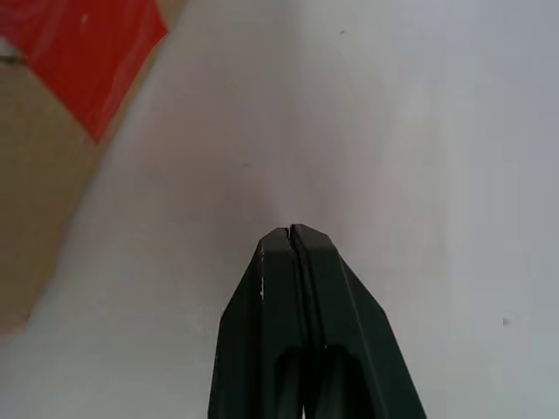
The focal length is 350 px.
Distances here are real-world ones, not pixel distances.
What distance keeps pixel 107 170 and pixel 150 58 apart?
40mm

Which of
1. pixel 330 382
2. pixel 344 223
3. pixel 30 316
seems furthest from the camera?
pixel 344 223

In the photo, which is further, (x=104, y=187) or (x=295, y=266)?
(x=104, y=187)

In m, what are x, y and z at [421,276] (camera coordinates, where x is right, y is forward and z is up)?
(0.049, 0.113, -0.022)

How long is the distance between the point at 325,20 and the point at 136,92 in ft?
0.237

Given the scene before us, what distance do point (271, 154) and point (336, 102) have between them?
3.1 cm

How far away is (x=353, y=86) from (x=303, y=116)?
0.022 m

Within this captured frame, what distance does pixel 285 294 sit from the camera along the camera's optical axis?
0.064 m

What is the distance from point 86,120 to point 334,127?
76mm

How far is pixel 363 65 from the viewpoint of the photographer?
0.405 feet

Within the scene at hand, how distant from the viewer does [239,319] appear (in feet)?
0.208

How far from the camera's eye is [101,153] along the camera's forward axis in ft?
0.331

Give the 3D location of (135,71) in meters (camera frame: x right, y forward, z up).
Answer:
(-0.041, 0.102, 0.041)

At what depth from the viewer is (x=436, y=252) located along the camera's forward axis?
0.115 metres

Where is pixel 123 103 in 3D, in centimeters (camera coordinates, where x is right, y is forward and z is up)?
(-4.5, 10.3, 3.2)

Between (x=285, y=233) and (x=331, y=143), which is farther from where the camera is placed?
(x=331, y=143)

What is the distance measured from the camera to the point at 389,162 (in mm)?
118

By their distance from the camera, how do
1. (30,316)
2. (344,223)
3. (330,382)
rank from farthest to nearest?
(344,223) → (30,316) → (330,382)

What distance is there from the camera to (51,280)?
0.087 meters

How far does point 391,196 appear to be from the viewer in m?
0.116

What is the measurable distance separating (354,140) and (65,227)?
93mm

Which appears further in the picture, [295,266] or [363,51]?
[363,51]

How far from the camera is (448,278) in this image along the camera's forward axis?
11.4 cm
